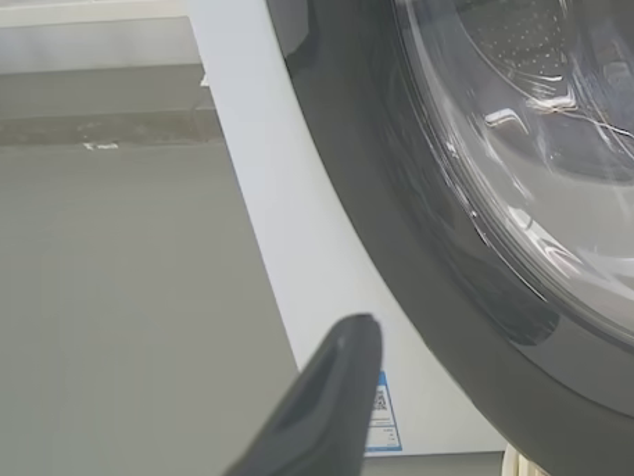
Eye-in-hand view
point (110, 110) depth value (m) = 1.5
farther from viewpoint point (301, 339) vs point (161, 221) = point (161, 221)
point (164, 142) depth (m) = 1.5
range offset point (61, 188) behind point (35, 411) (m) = 0.5
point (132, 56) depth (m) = 1.5
